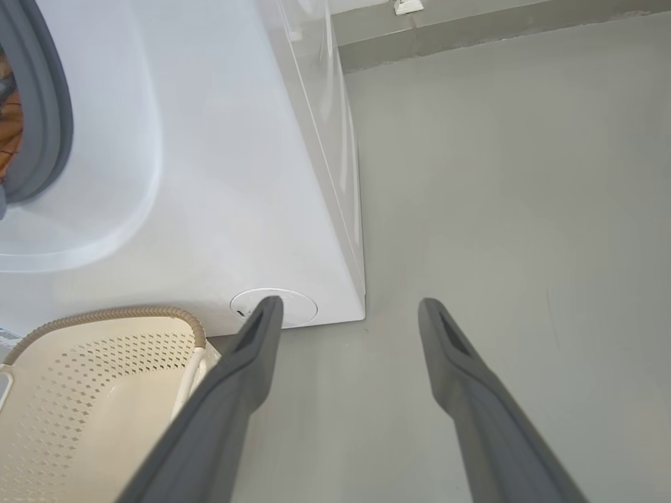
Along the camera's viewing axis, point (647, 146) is 51.4cm out.
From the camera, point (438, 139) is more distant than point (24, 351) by 22.8cm.
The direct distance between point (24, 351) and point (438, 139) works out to 71.6cm.
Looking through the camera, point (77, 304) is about 41.1cm away.
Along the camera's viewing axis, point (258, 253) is 32.9cm out.
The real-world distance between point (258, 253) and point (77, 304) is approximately 26.2cm.
